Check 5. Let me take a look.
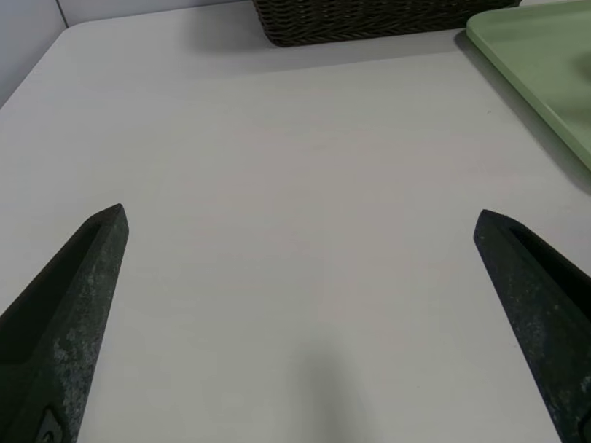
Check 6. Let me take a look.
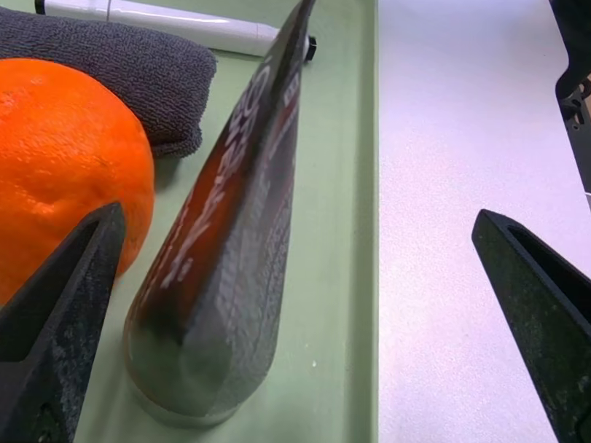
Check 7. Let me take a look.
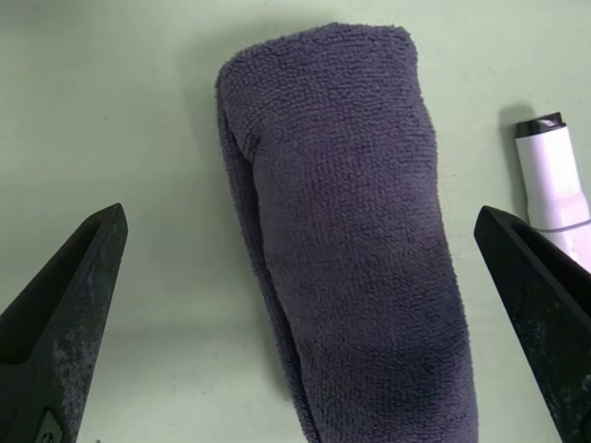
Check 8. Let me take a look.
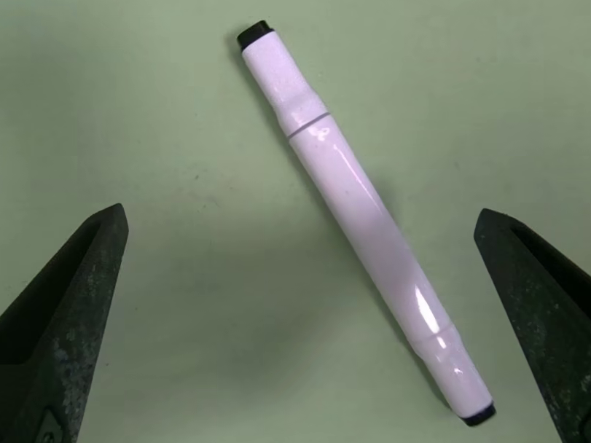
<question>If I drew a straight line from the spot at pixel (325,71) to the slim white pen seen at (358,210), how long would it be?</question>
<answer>0.051 meters</answer>
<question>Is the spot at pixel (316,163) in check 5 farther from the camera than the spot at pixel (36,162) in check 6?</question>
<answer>yes</answer>
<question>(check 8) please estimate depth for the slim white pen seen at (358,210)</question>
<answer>0.153 meters</answer>
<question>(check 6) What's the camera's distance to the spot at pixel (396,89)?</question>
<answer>0.299 meters</answer>
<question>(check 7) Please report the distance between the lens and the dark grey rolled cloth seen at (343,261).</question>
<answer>0.115 meters</answer>
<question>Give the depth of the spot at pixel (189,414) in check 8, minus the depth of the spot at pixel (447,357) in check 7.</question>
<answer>0.044 meters</answer>
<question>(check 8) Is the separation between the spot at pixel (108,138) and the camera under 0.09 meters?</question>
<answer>no</answer>
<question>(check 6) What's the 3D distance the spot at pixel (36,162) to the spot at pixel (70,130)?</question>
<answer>0.013 meters</answer>
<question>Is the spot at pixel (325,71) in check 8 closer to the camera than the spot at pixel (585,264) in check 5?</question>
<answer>yes</answer>
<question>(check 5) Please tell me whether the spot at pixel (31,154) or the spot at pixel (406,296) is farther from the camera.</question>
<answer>the spot at pixel (31,154)</answer>
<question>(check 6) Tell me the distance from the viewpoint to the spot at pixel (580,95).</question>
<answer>0.529 meters</answer>
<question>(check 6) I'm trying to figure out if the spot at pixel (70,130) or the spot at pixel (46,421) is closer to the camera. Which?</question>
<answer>the spot at pixel (46,421)</answer>
